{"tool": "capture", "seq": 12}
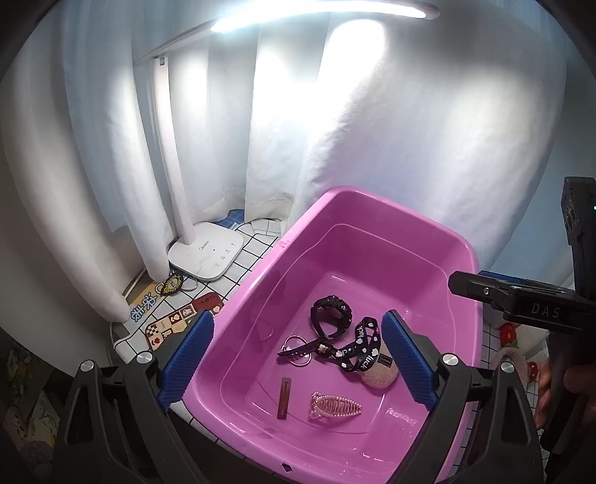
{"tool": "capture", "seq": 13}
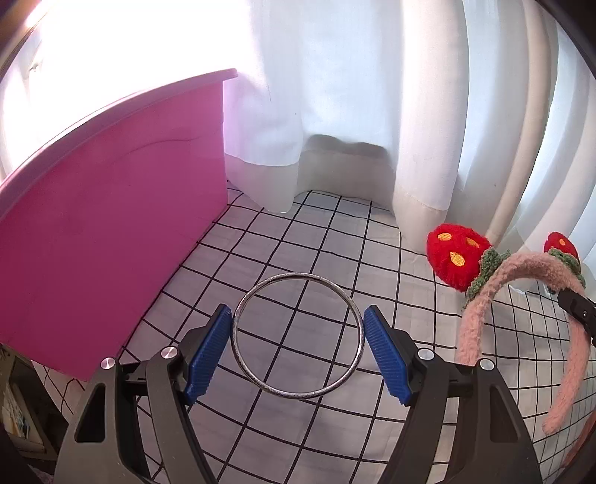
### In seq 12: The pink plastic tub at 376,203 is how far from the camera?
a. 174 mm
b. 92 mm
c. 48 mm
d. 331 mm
d

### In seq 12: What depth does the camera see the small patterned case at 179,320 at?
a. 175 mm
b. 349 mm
b

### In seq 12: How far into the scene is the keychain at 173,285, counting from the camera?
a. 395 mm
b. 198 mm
a

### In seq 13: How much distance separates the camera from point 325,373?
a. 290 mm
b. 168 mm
b

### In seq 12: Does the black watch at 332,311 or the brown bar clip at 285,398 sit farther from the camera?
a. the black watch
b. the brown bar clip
a

